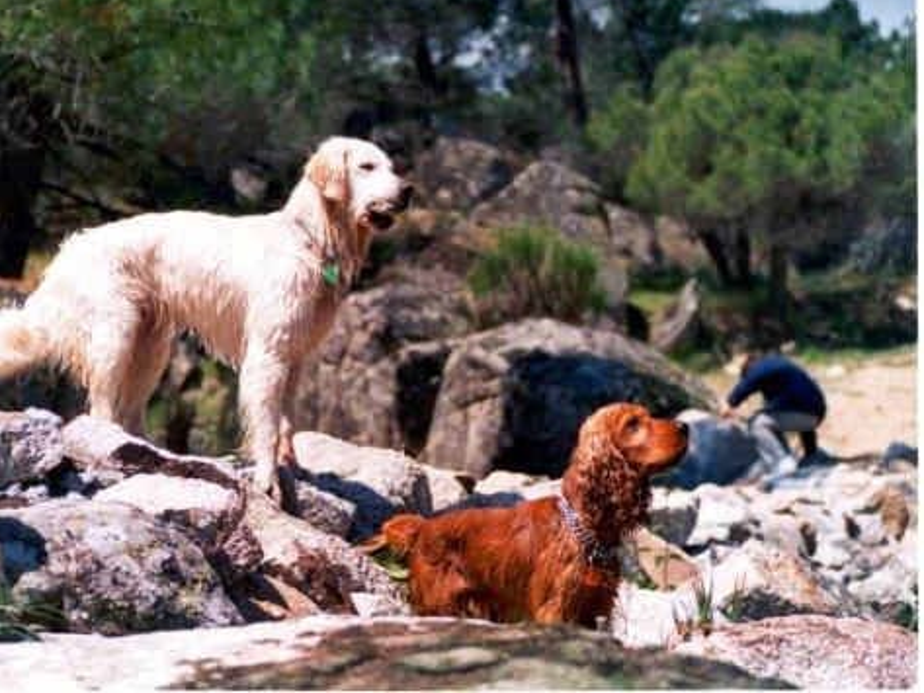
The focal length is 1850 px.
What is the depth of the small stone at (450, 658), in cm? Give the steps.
Edges: (405, 666), (498, 654)
Physical span ≈ 27.5 cm
Span in pixels = √((498 − 405)² + (666 − 654)²) = 94 px
Depth = focal length × physical span / span in pixels = 1850 × 27.5 / 94 = 541.2 cm
